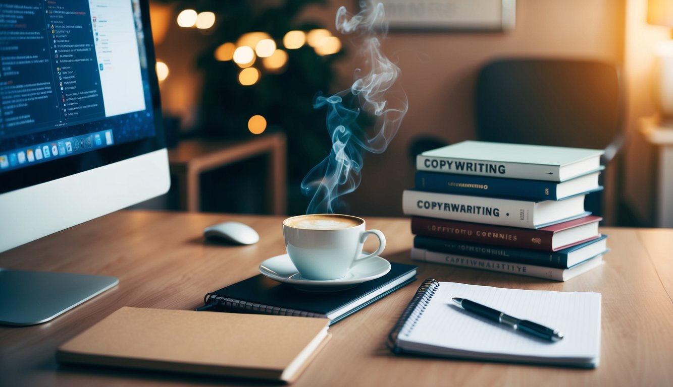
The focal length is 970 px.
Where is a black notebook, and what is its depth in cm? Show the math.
Location: (305, 300)
Opposite edges: (206, 304), (414, 278)
Apparent size = √((414 − 206)² + (304 − 278)²) = 210 px
Physical size ≈ 22.8 cm
Distance from the camera = focal length × physical size / apparent size = 970 × 22.8 / 210 = 105.3 cm
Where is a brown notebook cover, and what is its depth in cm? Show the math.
Location: (200, 342)
Opposite edges: (62, 344), (323, 344)
Apparent size = 323 − 62 = 261 px
Physical size ≈ 25.1 cm
Distance from the camera = focal length × physical size / apparent size = 970 × 25.1 / 261 = 93.3 cm
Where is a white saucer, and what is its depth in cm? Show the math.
Location: (352, 277)
Opposite edges: (259, 271), (387, 272)
Apparent size = √((387 − 259)² + (272 − 271)²) = 128 px
Physical size ≈ 14.6 cm
Distance from the camera = focal length × physical size / apparent size = 970 × 14.6 / 128 = 110.6 cm
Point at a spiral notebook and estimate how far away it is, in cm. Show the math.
Location: (493, 337)
Opposite edges: (398, 321), (598, 329)
Apparent size = √((598 − 398)² + (329 − 321)²) = 200 px
Physical size ≈ 20.2 cm
Distance from the camera = focal length × physical size / apparent size = 970 × 20.2 / 200 = 98.0 cm
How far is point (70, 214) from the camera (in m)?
1.104
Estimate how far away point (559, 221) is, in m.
1.187
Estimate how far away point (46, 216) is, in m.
1.069
